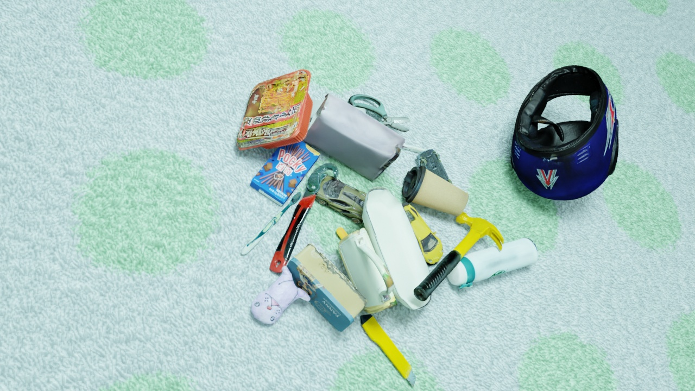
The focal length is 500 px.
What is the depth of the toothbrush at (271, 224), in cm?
103.9
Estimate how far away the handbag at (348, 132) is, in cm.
110.6
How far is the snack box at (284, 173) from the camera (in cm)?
109.6
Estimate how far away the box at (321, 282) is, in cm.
97.6
